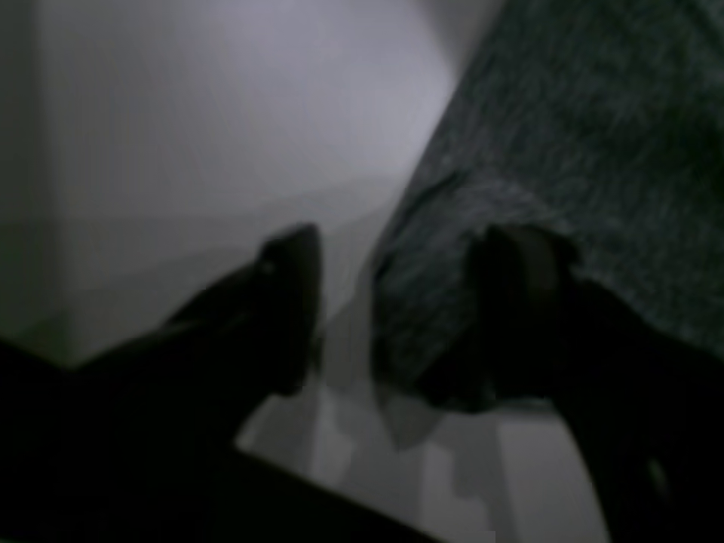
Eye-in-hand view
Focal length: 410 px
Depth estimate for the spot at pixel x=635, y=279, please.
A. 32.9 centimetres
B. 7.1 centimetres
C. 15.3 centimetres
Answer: C
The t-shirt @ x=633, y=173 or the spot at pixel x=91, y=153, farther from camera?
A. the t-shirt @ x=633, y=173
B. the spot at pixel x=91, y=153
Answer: A
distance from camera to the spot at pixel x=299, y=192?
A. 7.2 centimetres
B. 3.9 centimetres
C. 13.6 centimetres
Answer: C
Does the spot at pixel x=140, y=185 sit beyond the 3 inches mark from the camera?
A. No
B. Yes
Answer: B
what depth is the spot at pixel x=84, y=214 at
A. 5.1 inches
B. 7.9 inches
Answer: A
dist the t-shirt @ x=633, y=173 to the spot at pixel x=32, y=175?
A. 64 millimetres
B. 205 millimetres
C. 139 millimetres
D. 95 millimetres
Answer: B
